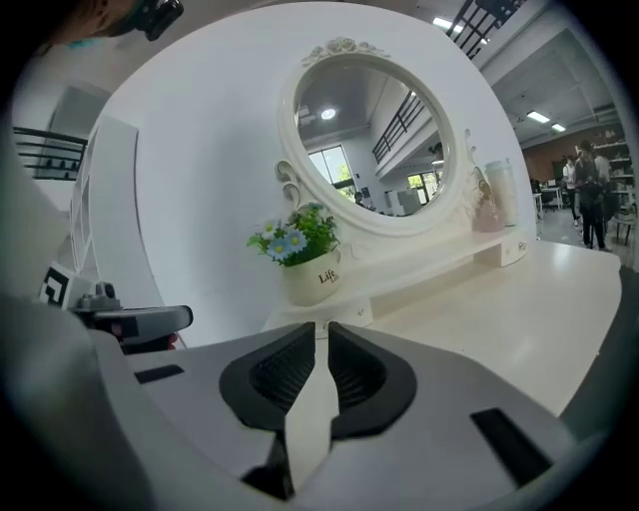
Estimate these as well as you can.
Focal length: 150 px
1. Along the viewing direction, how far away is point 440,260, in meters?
roughly 0.26m
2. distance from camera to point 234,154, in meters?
roughly 0.38m
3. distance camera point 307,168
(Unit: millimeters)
roughly 328mm
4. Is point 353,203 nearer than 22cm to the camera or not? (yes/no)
no
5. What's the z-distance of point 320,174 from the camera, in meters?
roughly 0.33m
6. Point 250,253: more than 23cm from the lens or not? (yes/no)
yes
